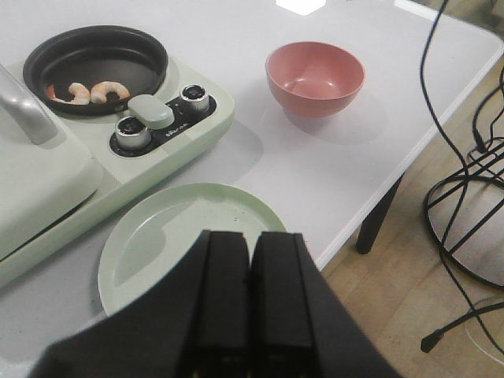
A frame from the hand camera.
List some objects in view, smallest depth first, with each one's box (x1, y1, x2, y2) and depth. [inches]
1. white electric stove: [0, 56, 234, 286]; 12.9 in
2. light green plate: [98, 183, 285, 315]; 16.0 in
3. shrimp: [46, 83, 91, 105]; 17.9 in
4. shrimp: [91, 81, 131, 103]; 18.0 in
5. black frying pan: [23, 25, 169, 115]; 20.6 in
6. pink bowl: [265, 42, 365, 117]; 22.7 in

